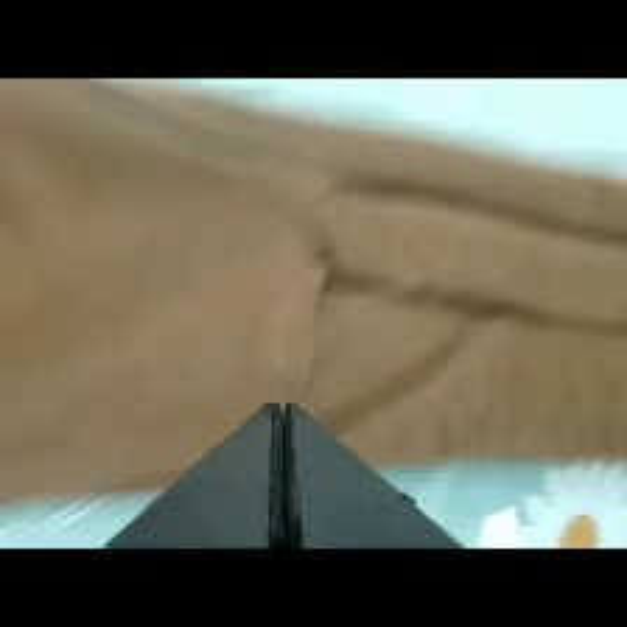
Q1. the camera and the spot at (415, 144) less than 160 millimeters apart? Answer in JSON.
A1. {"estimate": false}

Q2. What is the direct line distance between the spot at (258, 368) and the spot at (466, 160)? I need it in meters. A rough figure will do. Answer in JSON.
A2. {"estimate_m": 0.16}

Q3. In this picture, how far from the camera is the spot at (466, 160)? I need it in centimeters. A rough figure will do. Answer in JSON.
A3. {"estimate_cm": 36}

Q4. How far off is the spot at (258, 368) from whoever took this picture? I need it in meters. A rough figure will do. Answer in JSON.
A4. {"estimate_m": 0.31}

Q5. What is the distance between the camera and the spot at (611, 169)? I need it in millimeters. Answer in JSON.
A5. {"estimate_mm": 411}

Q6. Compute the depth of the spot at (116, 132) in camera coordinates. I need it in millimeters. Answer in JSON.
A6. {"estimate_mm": 271}

